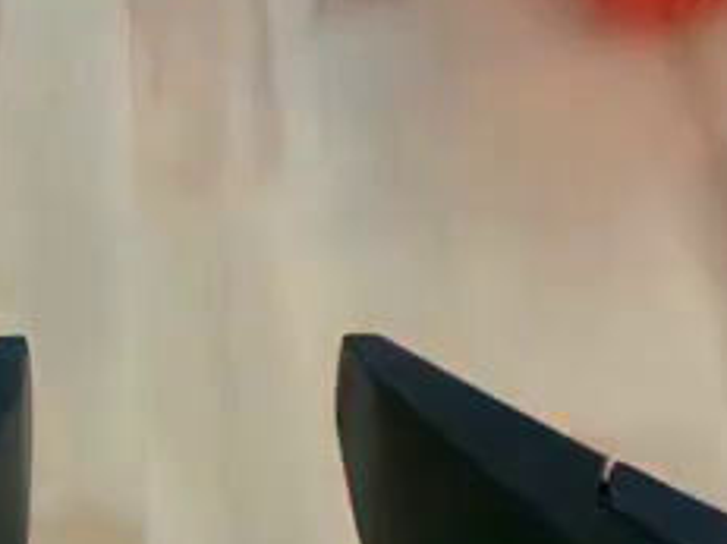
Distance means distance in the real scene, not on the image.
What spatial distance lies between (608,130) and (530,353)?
63mm

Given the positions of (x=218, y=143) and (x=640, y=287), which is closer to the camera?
(x=640, y=287)

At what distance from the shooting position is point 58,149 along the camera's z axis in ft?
0.936

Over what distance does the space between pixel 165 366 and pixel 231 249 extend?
0.117ft

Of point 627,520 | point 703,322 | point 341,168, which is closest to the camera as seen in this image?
point 627,520

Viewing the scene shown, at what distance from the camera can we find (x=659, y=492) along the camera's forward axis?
82 mm

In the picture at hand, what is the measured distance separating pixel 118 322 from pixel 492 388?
0.092 meters

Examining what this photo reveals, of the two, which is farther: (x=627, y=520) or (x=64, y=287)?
(x=64, y=287)

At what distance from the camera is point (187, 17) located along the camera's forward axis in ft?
0.993

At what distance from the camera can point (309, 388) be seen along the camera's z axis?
9.84 inches

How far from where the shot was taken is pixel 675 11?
0.931 feet

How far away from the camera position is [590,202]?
0.267m

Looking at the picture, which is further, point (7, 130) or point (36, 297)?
point (7, 130)

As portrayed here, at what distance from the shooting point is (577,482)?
8.1 centimetres

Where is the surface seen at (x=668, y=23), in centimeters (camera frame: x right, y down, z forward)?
(7.6, -6.5, 28.7)

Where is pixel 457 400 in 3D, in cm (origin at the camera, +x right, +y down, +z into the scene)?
(0.8, 1.1, 9.6)

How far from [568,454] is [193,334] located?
18.0 cm

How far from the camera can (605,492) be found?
0.264 feet

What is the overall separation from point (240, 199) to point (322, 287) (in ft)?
0.112

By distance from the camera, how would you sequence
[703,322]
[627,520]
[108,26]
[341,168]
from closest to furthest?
[627,520] → [703,322] → [341,168] → [108,26]

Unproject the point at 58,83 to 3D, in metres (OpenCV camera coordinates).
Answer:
(-0.091, -0.057, 0.296)

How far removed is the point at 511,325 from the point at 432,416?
0.534 ft

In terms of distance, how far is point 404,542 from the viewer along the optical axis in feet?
0.332
